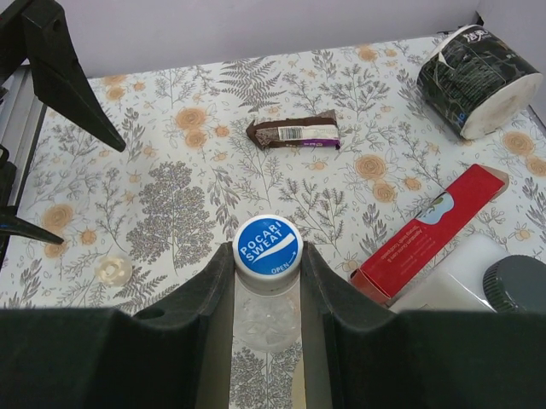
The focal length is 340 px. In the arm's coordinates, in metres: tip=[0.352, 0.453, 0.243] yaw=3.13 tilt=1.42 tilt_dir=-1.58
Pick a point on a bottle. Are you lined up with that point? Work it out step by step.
Bottle: pixel (268, 243)
Going straight down, the gripper lands at: (270, 251)
Error right in the picture ≈ 0.000 m
Error up in the picture ≈ -0.004 m
Picture right, in the arm's axes = (cos(yaw), sin(yaw)) = (cos(3.13), sin(3.13)) = (-1.000, 0.012)
Picture up, in the arm's axes = (-sin(yaw), cos(yaw)) = (-0.012, -1.000)
Move = error right × picture right + error up × picture up = 0.000 × (-1.000, 0.012) + (-0.004) × (-0.012, -1.000) = (0.000, 0.004) m
New position = tip + move = (0.352, 0.453) + (0.000, 0.004) = (0.352, 0.457) m
Length of the move = √(0.000² + 0.004²) = 0.004 m
Lined up (within 0.02 m)? 0.004 < 0.02, so yes
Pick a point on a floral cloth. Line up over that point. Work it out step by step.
Floral cloth: pixel (159, 202)
Going straight down, the gripper lands at: (270, 251)
Error right in the picture ≈ -0.151 m
Error up in the picture ≈ 0.164 m
Picture right, in the arm's axes = (cos(yaw), sin(yaw)) = (cos(3.13), sin(3.13)) = (-1.000, 0.012)
Picture up, in the arm's axes = (-sin(yaw), cos(yaw)) = (-0.012, -1.000)
Move = error right × picture right + error up × picture up = -0.151 × (-1.000, 0.012) + 0.164 × (-0.012, -1.000) = (0.149, -0.166) m
New position = tip + move = (0.352, 0.453) + (0.149, -0.166) = (0.501, 0.287) m
Length of the move = √(0.149² + (-0.166)²) = 0.223 m
Lined up before the move (within 0.02 m)? 0.223 ≥ 0.02, so no
